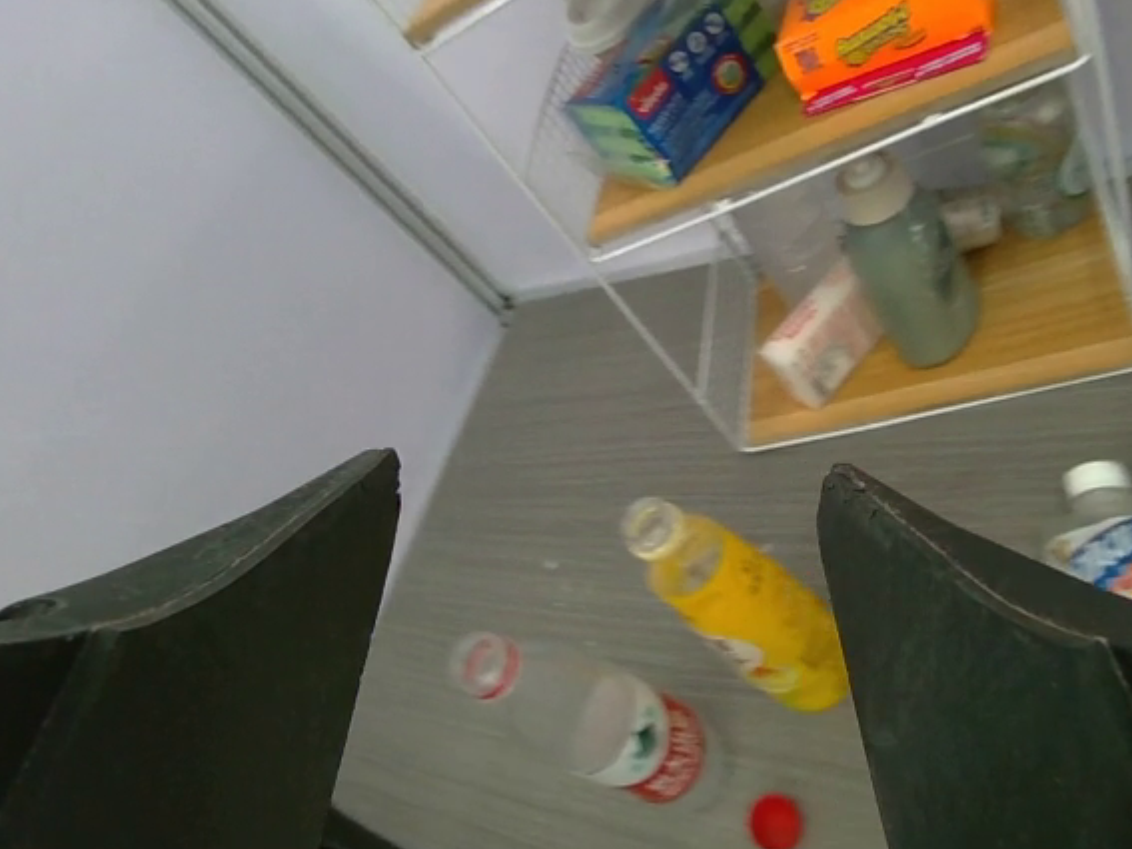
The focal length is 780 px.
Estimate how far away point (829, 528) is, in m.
0.140
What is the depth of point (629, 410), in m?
0.773
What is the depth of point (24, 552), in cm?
63.7
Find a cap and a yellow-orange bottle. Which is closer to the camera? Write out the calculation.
Cap: at (875, 188), depth: about 49.8 cm
Yellow-orange bottle: at (737, 598), depth: about 41.3 cm
Comparison: 41.3 < 49.8
Answer: yellow-orange bottle
